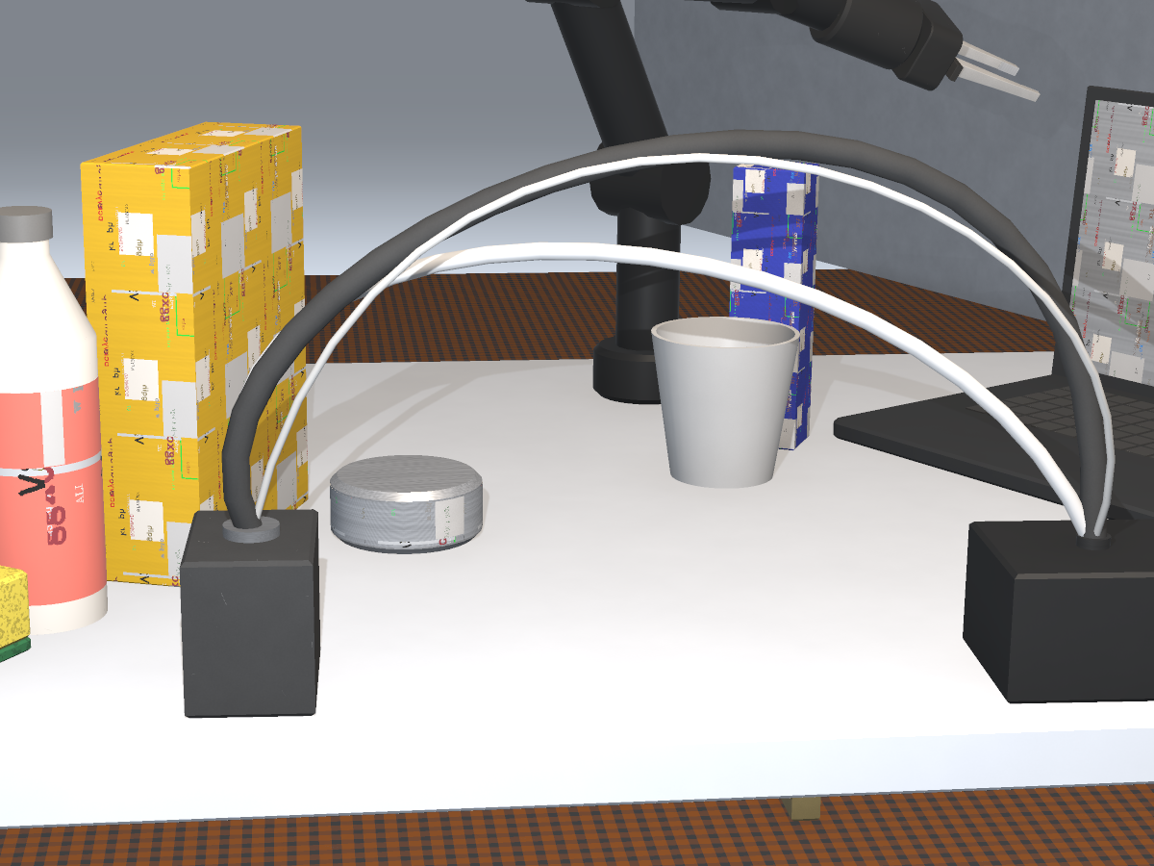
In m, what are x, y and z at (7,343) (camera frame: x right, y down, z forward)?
(-0.270, -0.043, 1.104)

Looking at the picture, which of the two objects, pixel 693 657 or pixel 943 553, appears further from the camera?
pixel 943 553

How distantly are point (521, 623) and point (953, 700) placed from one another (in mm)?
224

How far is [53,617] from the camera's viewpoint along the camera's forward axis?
114.0cm

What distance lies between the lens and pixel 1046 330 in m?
5.253

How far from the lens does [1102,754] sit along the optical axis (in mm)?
1045

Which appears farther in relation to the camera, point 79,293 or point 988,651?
point 79,293

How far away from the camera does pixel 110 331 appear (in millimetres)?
1184

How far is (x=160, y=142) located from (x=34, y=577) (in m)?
0.251

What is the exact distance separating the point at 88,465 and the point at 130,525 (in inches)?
3.08

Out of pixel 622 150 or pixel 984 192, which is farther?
pixel 984 192

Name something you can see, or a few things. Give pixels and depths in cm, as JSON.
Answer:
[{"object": "bottle", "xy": [48, 432], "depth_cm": 111.7}, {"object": "can", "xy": [406, 504], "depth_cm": 126.0}]

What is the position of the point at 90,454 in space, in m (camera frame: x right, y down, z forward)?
(-0.238, 0.011, 1.139)

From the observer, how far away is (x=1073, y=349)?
42.07 inches

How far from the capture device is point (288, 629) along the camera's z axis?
1.028 meters

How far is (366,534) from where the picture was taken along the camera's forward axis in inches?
49.95

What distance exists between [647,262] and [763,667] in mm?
205

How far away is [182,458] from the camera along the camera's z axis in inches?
46.97
